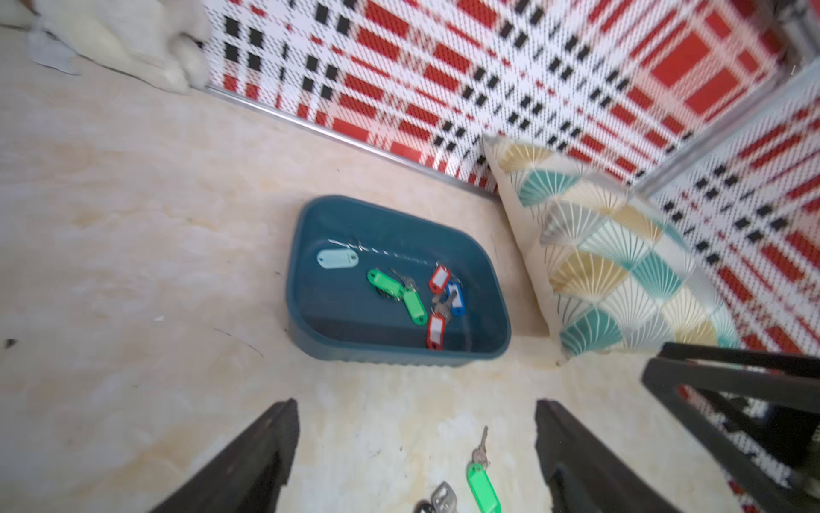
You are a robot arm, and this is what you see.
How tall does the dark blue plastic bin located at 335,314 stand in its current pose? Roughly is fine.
7 centimetres
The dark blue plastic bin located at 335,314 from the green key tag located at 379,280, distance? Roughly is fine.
7 centimetres
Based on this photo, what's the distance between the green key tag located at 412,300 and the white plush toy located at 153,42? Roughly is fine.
40 centimetres
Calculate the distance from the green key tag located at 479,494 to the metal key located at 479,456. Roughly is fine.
3 centimetres
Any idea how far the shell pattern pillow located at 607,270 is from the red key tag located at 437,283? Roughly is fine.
22 centimetres
